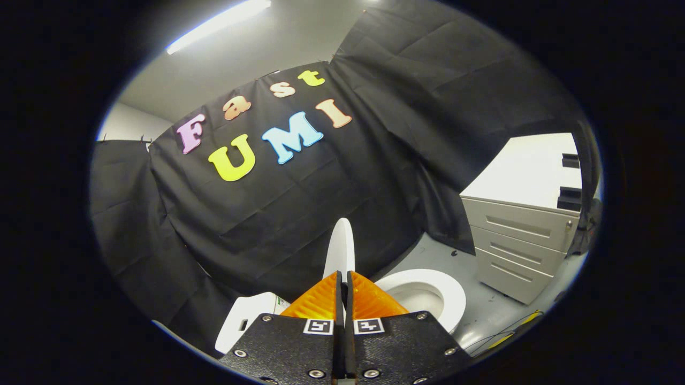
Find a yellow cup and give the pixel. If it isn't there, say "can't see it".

can't see it

